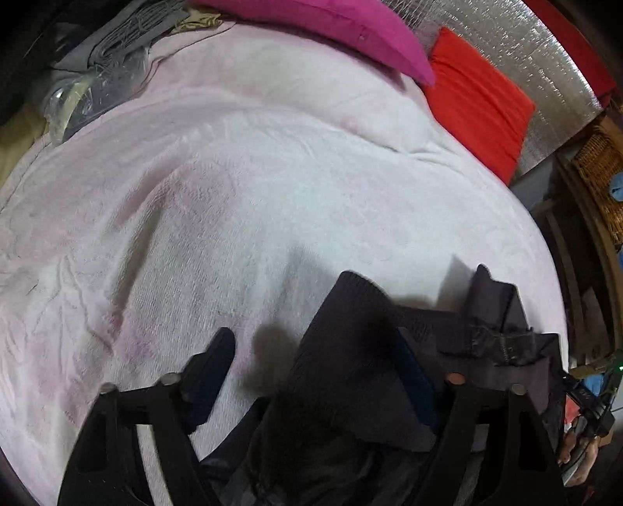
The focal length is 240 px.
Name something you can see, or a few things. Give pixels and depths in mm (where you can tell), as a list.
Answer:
- wicker basket (600, 171)
- clear plastic bag (97, 85)
- magenta pillow (331, 23)
- silver foil panel (525, 46)
- red pillow (479, 101): 405 mm
- dark grey-purple garment (350, 331): 117 mm

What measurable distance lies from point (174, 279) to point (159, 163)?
0.109 m

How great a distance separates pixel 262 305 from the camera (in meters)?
0.152

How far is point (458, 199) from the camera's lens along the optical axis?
30.6 cm

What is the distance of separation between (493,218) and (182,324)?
0.467 m

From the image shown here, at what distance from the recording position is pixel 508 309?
211mm

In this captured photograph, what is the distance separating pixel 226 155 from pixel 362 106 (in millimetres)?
216

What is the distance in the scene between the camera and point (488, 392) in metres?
0.059

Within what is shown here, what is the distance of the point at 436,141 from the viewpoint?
34.5cm

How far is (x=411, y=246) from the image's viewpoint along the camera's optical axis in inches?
8.61

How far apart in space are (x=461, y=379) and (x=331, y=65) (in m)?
0.378

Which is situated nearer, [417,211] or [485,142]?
[417,211]

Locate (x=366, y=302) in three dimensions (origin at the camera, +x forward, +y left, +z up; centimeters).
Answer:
(12.5, -3.0, -1.9)

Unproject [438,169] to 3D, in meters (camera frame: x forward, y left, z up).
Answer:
(0.331, -0.212, 0.163)

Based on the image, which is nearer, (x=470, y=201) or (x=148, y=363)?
(x=148, y=363)

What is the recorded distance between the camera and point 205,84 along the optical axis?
25.1 centimetres

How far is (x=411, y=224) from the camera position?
23.5cm

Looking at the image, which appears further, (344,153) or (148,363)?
(344,153)
